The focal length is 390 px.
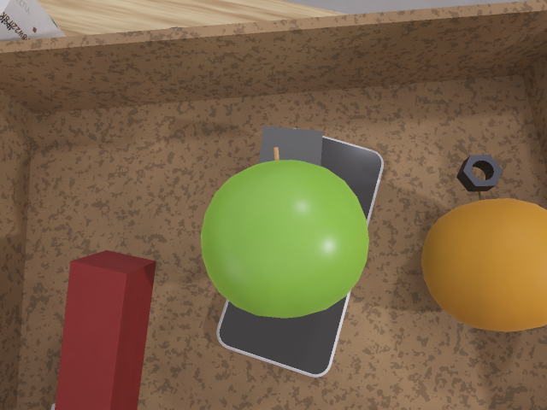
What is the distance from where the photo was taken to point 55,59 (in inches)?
9.07

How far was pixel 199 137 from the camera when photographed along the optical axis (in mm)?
285

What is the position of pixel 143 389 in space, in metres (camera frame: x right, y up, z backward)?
(-0.082, -0.116, -0.248)

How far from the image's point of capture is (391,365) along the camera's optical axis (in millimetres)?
250

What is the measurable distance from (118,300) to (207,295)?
7.9 cm

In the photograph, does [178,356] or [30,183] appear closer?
[178,356]

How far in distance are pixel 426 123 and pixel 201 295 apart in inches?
7.93

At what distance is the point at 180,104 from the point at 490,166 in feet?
0.693

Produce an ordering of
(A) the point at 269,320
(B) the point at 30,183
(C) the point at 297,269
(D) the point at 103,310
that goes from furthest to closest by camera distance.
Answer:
1. (B) the point at 30,183
2. (A) the point at 269,320
3. (D) the point at 103,310
4. (C) the point at 297,269

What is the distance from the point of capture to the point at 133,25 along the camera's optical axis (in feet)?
1.019

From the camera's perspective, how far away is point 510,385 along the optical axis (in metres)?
0.247

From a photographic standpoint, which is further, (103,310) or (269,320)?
(269,320)

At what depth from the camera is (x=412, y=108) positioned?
0.950 ft

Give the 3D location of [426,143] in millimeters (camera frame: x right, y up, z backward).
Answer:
(110, 44, -283)

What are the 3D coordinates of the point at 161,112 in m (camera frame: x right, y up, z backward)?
(-0.083, 0.068, -0.290)

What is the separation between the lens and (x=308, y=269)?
16.2cm

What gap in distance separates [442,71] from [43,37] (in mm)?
275

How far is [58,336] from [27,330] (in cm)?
2.1

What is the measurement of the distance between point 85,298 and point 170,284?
74 mm

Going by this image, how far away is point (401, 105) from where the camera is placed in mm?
290

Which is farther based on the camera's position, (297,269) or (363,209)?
(363,209)

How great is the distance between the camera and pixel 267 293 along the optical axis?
166 mm

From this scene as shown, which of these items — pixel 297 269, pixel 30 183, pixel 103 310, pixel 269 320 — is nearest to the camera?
pixel 297 269
